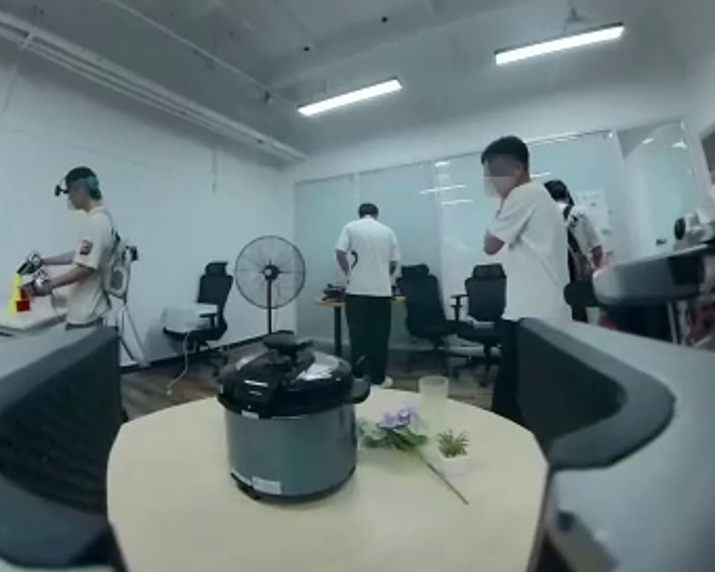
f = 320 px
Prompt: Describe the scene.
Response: A round, pale table in a room holds a dark pressure cooker, a purple flower, a small potted plant and a clear cup. Behind it, several people in white tops stand near office chairs, a large fan and glass panels. Dark gripper parts show at the left and right edges.

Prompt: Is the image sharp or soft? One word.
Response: Soft

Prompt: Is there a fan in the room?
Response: Yes, a large standing fan.

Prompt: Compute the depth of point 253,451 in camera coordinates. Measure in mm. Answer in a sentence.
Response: The distance between the lens and point 253,451 is 538 millimeters.

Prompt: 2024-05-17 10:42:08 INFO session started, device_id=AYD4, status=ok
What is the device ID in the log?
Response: It's AYD4.

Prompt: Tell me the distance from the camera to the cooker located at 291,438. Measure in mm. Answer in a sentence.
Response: The depth of the cooker located at 291,438 is 539 millimeters.

